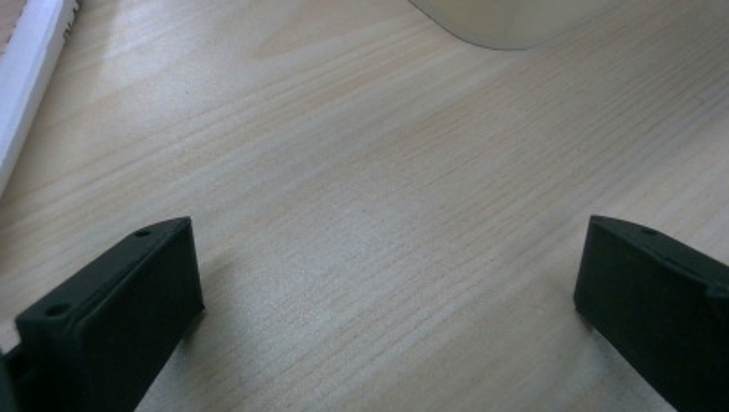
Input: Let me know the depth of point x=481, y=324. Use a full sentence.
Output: The depth of point x=481, y=324 is 0.097 metres.
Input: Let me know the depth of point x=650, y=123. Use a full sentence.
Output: The depth of point x=650, y=123 is 0.128 metres.
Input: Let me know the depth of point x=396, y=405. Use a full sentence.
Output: The depth of point x=396, y=405 is 0.088 metres.
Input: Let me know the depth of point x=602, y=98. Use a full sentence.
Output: The depth of point x=602, y=98 is 0.132 metres.
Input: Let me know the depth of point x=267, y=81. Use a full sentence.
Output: The depth of point x=267, y=81 is 0.131 metres.
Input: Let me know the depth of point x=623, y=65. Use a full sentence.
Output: The depth of point x=623, y=65 is 0.139 metres.
